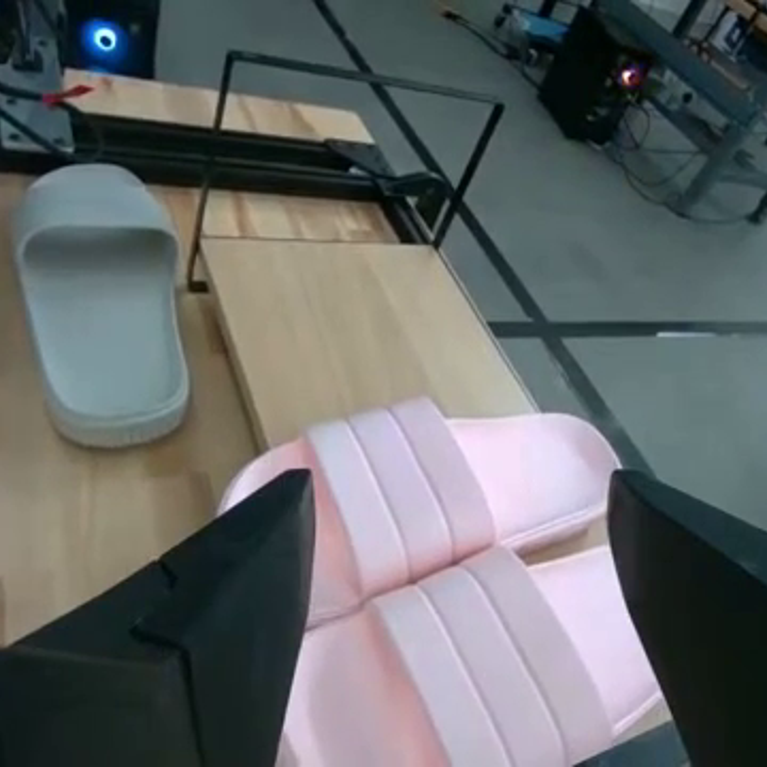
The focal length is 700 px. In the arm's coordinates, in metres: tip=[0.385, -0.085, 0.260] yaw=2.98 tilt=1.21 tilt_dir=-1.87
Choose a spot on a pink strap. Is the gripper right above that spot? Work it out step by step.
Pink strap: at (495, 667)
Spot straight below the gripper: below the picture
Error right in the picture ~ 0.083 m
Error up in the picture ~ 0.058 m
Picture right, in the arm's axes = (cos(yaw), sin(yaw)) = (cos(2.98), sin(2.98)) = (-0.987, 0.161)
Picture up, in the arm's axes = (-sin(yaw), cos(yaw)) = (-0.161, -0.987)
Move = error right * picture right + error up * picture up = 0.083 * (-0.987, 0.161) + 0.058 * (-0.161, -0.987) = (-0.091, -0.044) m
Goal = tip + move = (0.385, -0.085) + (-0.091, -0.044) = (0.294, -0.129) m
Length of the move = sqrt((-0.091)**2 + (-0.044)**2) = 0.101 m
Lined up (within 0.02 m)? 0.101 >= 0.02, so no
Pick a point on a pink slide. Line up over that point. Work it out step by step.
Pink slide: at (439, 488)
Spot straight below the gripper: below the picture
Error right in the picture ~ 0.059 m
Error up in the picture ~ 0.140 m
Picture right, in the arm's axes = (cos(yaw), sin(yaw)) = (cos(2.98), sin(2.98)) = (-0.987, 0.161)
Picture up, in the arm's axes = (-sin(yaw), cos(yaw)) = (-0.161, -0.987)
Move = error right * picture right + error up * picture up = 0.059 * (-0.987, 0.161) + 0.140 * (-0.161, -0.987) = (-0.081, -0.129) m
Goal = tip + move = (0.385, -0.085) + (-0.081, -0.129) = (0.304, -0.214) m
Length of the move = sqrt((-0.081)**2 + (-0.129)**2) = 0.152 m
Lined up before moving (within 0.02 m)? 0.152 >= 0.02, so no
